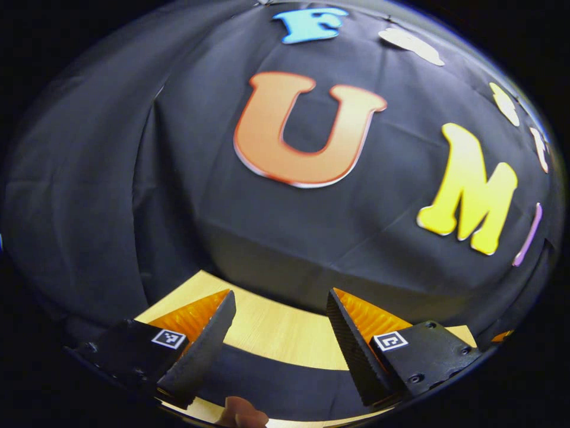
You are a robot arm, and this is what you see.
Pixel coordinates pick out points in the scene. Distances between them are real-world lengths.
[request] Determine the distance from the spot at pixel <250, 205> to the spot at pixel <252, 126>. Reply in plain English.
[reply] Roughly 13.9 cm in a straight line.
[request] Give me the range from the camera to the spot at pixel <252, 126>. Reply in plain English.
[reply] Looks like 26.0 cm.
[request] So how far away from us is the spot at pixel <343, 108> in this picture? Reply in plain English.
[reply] About 22.8 cm.
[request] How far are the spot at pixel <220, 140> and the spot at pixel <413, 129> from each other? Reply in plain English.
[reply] Straight line: 30.2 cm.
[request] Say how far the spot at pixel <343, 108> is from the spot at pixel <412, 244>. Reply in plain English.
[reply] Looks like 25.5 cm.
